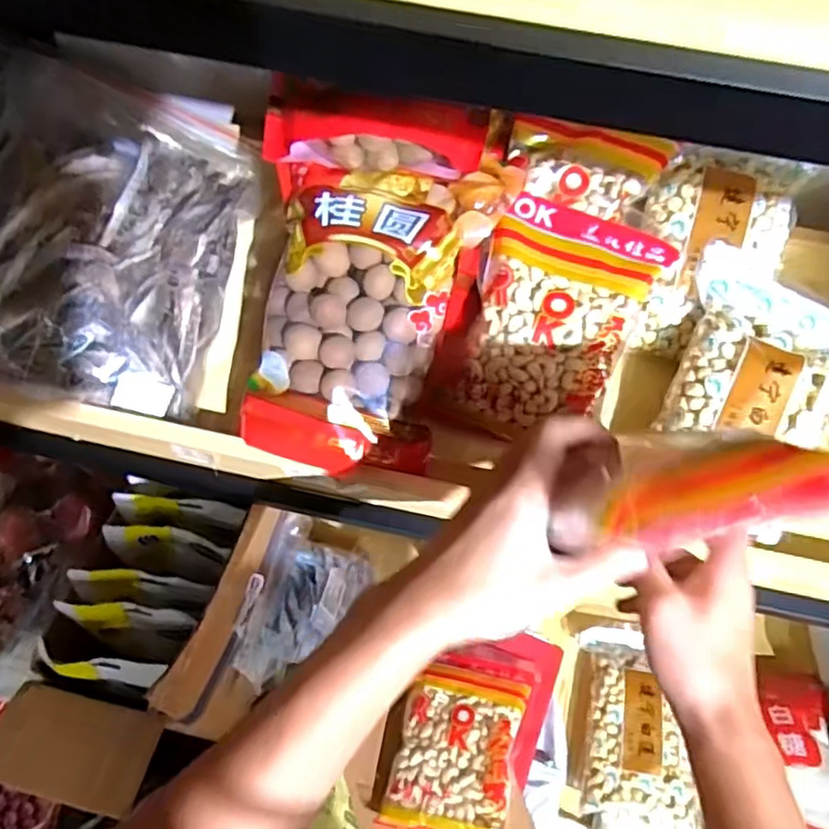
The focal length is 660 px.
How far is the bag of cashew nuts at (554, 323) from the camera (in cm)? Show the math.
Edges: (591, 214), (522, 425)
Real size ~ 18.6 cm
Size in the image = sqrt((591 - 522)**2 + (425 - 214)**2) = 222 px
Depth = focal length * real size / size in the image = 660 * 18.6 / 222 = 55.3 cm
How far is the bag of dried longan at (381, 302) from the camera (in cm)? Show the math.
Edges: (369, 97), (338, 473)
Real size ~ 29.4 cm
Size in the image = sqrt((369 - 338)**2 + (473 - 97)**2) = 377 px
Depth = focal length * real size / size in the image = 660 * 29.4 / 377 = 51.5 cm
